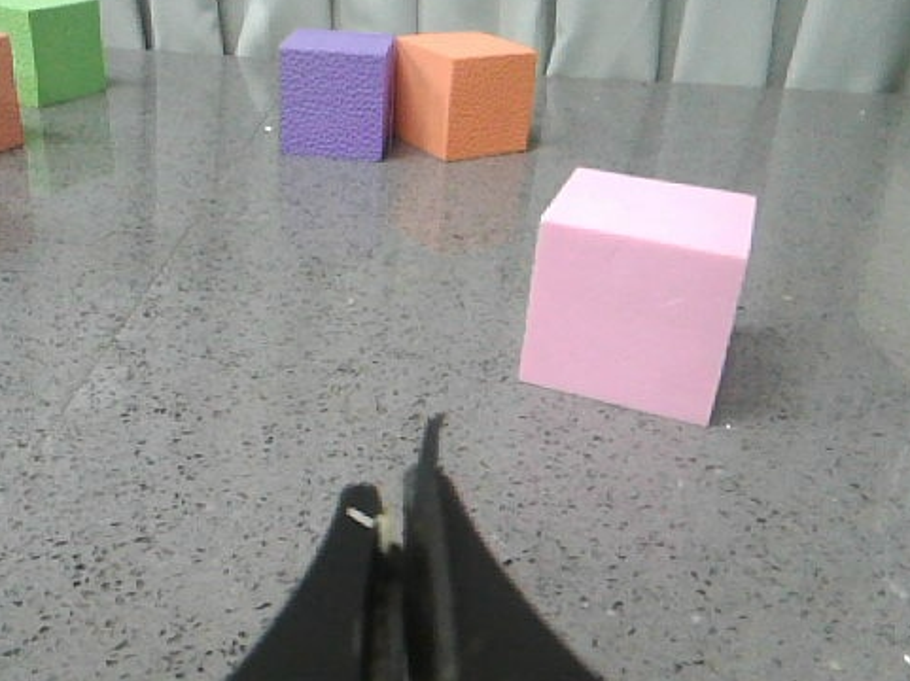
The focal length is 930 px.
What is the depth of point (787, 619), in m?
0.23
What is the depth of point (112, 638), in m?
0.21
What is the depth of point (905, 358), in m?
0.35
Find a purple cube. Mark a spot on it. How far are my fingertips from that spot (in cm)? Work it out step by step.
Where the fingertips would meet: pixel (405, 553), depth ≈ 11.7 cm
Purple cube: pixel (335, 72), depth ≈ 51.1 cm
Forward = object depth - fingertip depth = 51.1 - 11.7 = 39.4 cm
Right of the fingertips ≈ -2.8 cm
Down from the fingertips ≈ -15.5 cm
Total distance = √(forward² + right² + down²) = √(39.4² + (-2.8)² + (-15.5)²) = 42.4 cm
